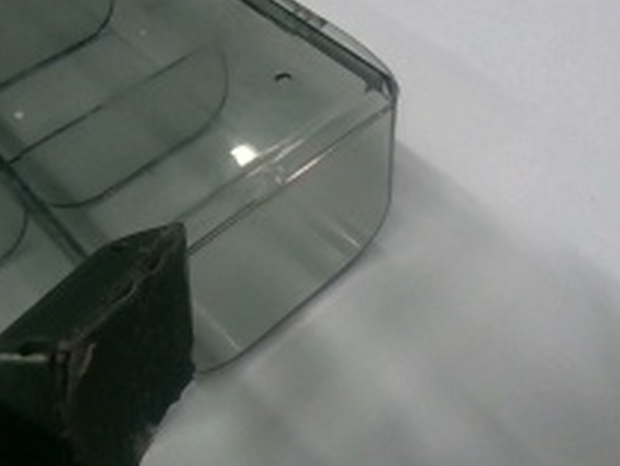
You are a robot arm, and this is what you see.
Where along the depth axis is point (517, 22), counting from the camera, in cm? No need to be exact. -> Depth: 21 centimeters.
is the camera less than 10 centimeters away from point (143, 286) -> yes
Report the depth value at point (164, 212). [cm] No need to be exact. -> Roughly 17 centimeters from the viewpoint.
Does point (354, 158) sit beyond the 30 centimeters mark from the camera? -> no
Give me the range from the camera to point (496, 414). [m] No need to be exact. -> The camera is 0.13 meters from point (496, 414).
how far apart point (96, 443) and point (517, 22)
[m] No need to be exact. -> Approximately 0.19 meters.
